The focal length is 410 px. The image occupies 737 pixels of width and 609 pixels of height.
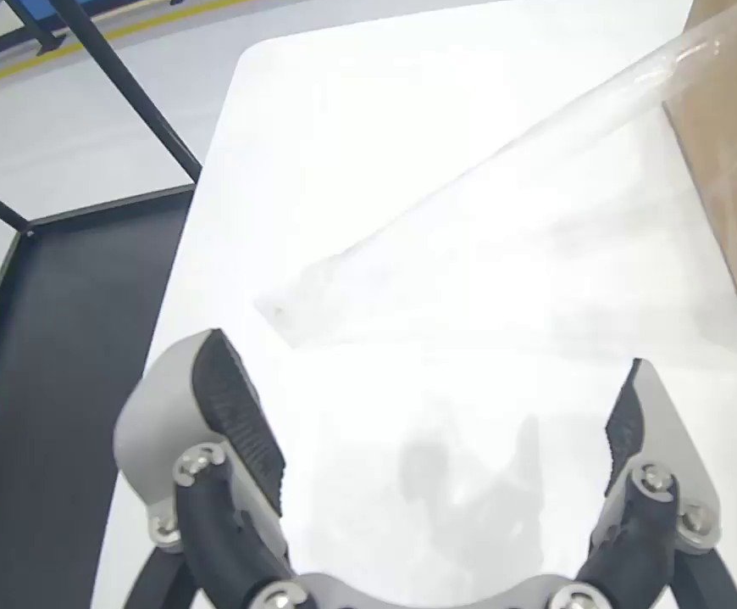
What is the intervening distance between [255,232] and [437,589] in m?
0.270

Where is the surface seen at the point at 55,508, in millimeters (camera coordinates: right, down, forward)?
(-385, 249, 513)

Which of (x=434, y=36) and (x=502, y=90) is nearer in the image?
(x=502, y=90)

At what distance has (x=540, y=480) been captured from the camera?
186 millimetres

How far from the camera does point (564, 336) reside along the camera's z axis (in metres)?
0.221

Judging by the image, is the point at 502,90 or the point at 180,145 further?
the point at 180,145

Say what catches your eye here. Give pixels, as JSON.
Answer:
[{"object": "clear strip", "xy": [473, 175]}]

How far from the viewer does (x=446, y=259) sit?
0.883ft

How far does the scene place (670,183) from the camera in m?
0.253

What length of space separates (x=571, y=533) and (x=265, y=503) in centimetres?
15.7

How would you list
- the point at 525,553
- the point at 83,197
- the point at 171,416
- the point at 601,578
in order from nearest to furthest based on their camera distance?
the point at 601,578 → the point at 171,416 → the point at 525,553 → the point at 83,197

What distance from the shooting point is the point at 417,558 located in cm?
18.7

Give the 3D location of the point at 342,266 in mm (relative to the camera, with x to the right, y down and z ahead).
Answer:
(-17, -26, 293)

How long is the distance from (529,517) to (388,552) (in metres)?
0.073

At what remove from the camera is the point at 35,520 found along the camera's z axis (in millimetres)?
514

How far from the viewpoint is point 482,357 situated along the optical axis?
0.228m

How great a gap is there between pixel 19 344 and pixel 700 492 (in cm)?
87.2

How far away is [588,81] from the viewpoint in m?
0.319
